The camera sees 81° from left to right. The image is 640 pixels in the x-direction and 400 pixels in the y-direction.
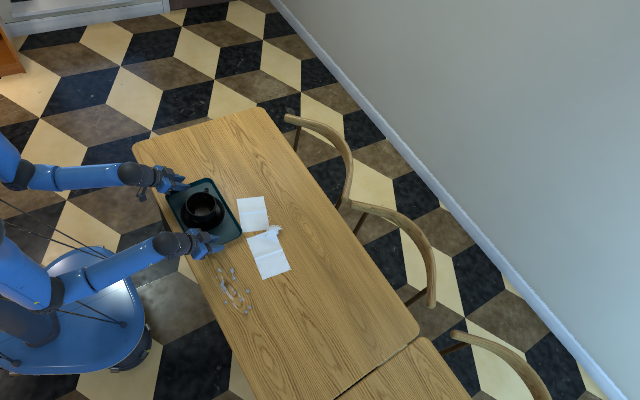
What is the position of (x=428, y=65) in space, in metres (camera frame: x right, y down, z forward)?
(0.668, -0.828, 2.308)

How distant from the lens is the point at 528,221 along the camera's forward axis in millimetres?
2142

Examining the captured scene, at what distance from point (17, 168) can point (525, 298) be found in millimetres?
2613

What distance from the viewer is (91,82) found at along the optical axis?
2.590m

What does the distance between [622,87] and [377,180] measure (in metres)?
1.418

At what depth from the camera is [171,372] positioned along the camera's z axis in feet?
5.803

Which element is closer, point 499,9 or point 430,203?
point 499,9

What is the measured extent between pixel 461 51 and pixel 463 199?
36.58 inches

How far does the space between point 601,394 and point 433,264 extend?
156.6cm

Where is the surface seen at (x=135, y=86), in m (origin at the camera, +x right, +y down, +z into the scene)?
(-1.303, -0.802, 2.649)

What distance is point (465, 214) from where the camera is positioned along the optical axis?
250.9 cm

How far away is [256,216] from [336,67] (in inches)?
79.50

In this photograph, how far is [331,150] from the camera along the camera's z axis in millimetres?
2699

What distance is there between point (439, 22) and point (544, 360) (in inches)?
80.18

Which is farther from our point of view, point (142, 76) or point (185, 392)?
point (142, 76)

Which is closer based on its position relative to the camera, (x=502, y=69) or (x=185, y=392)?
(x=185, y=392)

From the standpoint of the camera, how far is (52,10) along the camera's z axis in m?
2.647

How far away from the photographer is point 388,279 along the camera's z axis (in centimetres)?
224.9

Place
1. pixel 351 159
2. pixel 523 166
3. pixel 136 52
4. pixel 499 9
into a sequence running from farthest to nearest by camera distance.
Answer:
1. pixel 136 52
2. pixel 523 166
3. pixel 499 9
4. pixel 351 159

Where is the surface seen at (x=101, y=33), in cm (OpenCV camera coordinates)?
(-166.6, -126.9, 285.9)

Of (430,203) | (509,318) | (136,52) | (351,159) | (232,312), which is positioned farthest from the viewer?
(136,52)

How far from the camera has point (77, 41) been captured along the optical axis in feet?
9.076

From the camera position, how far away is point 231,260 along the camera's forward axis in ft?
4.380
